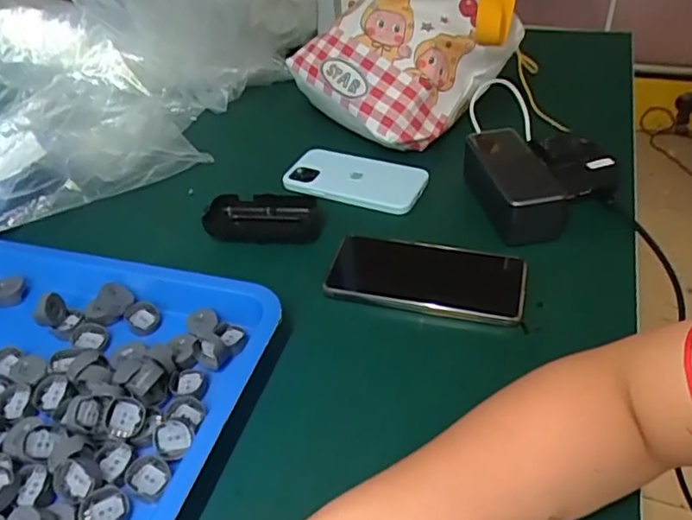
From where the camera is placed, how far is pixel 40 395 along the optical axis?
42.6cm

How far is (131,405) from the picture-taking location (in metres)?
0.399

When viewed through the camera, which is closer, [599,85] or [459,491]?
[459,491]

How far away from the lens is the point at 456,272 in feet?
1.762

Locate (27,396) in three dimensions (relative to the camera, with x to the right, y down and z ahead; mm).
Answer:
(-234, 100, 424)

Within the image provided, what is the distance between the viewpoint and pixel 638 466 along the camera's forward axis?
323 mm

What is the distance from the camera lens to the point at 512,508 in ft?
1.014

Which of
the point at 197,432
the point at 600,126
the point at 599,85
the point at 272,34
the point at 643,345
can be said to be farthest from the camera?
the point at 600,126

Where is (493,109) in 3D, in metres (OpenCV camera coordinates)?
(0.178, -0.181, 0.693)

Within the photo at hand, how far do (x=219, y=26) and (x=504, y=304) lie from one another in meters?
0.470

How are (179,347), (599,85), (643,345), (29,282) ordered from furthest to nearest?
(599,85)
(29,282)
(179,347)
(643,345)

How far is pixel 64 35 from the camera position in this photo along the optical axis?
0.798 metres

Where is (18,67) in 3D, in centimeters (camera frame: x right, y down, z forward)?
(-44.2, -25.9, 78.0)

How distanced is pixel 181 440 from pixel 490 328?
24.7 centimetres

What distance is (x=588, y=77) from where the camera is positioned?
0.983 m

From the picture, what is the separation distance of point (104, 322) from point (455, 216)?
34.4 centimetres

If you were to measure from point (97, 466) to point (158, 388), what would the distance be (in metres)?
0.068

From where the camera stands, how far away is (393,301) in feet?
1.572

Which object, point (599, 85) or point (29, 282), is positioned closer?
point (29, 282)

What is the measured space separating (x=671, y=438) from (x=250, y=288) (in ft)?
1.005

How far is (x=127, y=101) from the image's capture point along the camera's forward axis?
71.6cm

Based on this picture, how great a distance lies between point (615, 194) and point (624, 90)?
583 millimetres
